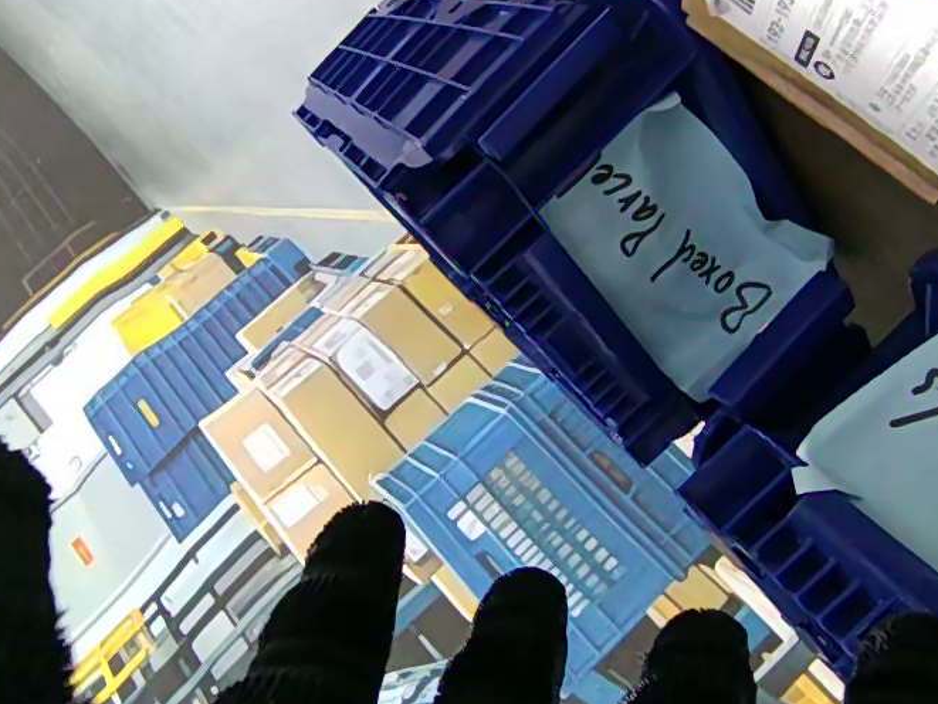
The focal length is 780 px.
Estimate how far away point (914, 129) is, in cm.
21.4
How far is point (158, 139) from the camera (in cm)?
76.0
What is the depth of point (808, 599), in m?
0.253
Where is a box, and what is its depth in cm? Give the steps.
Location: (250, 430)
Opposite edges: (227, 465), (286, 419)
Size in pixels = √((286 − 227)² + (465 − 419)²) = 75 px
Real size ≈ 5.7 cm
Distance from the camera = focal length × real size / size in pixels = 780 × 5.7 / 75 = 59.3 cm
